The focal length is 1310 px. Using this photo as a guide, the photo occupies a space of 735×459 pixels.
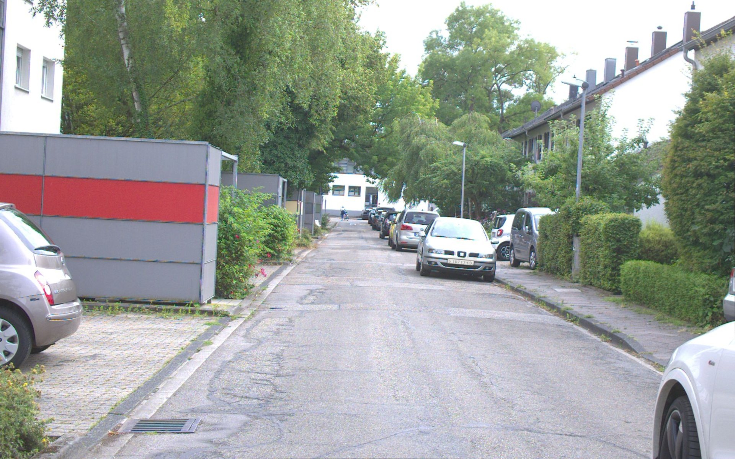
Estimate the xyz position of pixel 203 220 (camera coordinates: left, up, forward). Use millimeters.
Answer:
(2226, 55, 18109)

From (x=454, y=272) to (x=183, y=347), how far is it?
18.6m

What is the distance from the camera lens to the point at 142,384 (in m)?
11.0

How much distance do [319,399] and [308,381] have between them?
1068 mm

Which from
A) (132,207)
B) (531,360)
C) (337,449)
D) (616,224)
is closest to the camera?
(337,449)

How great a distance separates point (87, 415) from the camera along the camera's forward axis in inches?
372

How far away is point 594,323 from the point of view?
19585mm

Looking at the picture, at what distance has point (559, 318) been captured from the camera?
65.9 ft

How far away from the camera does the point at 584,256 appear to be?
30037 mm

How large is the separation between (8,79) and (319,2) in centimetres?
1067

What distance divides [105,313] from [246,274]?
4486 millimetres

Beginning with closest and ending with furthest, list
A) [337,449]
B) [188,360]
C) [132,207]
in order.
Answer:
[337,449] < [188,360] < [132,207]

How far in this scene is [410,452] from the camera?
8.22m

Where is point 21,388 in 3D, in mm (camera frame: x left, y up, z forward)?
(1803, -852, 6884)

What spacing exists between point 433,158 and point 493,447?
57827mm

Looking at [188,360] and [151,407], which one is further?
[188,360]

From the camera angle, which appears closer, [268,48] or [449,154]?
[268,48]

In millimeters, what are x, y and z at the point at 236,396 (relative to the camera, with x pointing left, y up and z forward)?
(1041, -1374, 10589)

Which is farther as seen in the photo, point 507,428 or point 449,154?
point 449,154

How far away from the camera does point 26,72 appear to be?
39367 millimetres

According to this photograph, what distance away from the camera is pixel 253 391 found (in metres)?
10.9

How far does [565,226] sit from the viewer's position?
32.1 meters

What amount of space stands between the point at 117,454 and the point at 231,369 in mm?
4305
